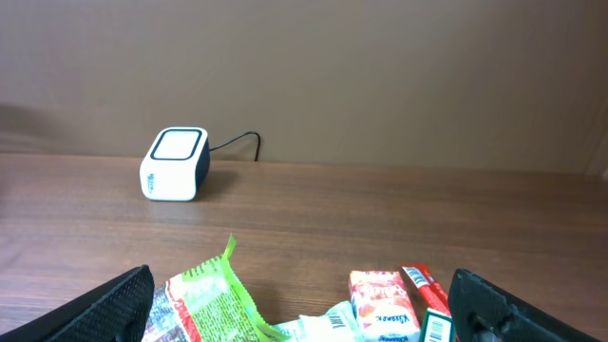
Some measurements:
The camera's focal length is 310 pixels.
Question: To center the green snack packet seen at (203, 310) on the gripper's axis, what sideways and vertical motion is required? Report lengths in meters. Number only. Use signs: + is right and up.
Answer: [-0.077, -0.130]

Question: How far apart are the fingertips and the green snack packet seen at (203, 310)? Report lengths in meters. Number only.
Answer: 0.183

